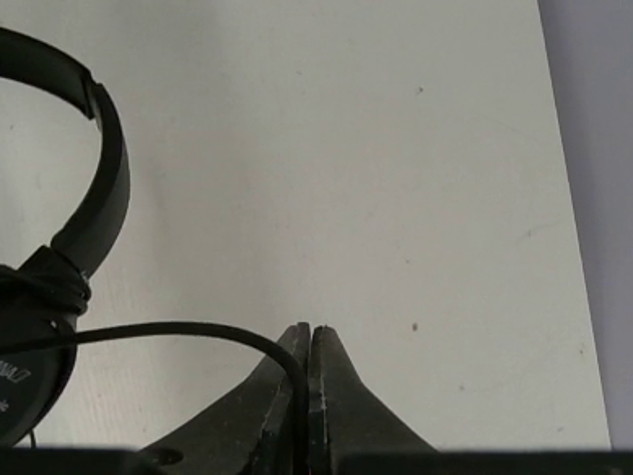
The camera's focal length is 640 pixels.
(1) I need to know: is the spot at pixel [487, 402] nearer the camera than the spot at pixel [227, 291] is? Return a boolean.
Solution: false
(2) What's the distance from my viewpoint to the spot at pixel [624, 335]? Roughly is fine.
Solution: 614 mm
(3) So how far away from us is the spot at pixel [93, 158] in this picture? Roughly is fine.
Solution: 434 mm
